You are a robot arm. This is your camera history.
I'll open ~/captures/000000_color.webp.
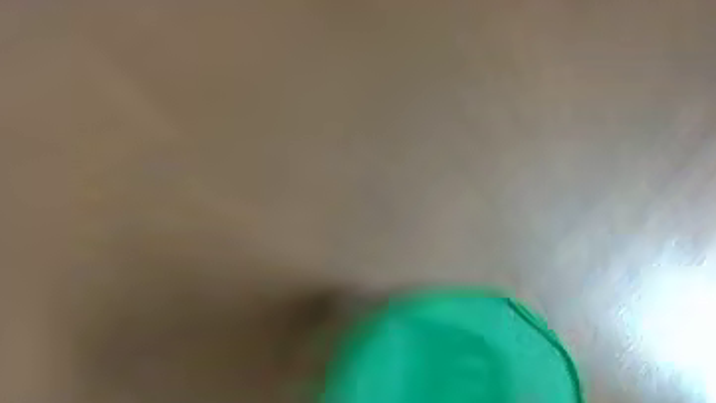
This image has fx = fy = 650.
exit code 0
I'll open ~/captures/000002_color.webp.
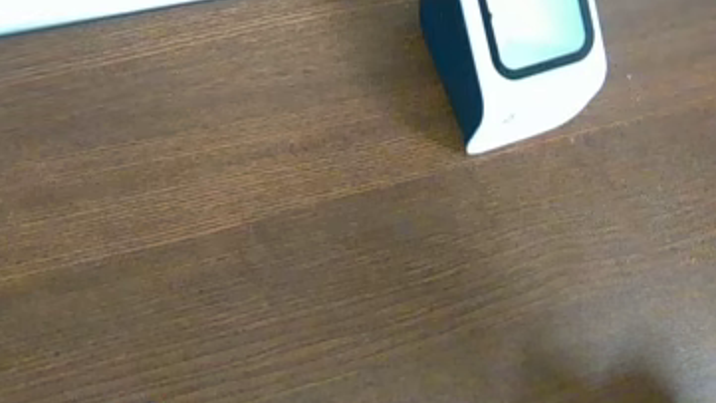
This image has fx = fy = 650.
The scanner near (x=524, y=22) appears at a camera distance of 38.4 centimetres.
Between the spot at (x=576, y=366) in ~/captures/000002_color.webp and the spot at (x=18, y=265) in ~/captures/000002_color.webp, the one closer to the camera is the spot at (x=18, y=265) in ~/captures/000002_color.webp.
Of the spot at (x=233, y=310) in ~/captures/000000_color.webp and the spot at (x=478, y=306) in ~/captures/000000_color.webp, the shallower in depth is the spot at (x=478, y=306) in ~/captures/000000_color.webp.
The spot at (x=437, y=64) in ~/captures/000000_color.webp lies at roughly 27.8 centimetres from the camera.
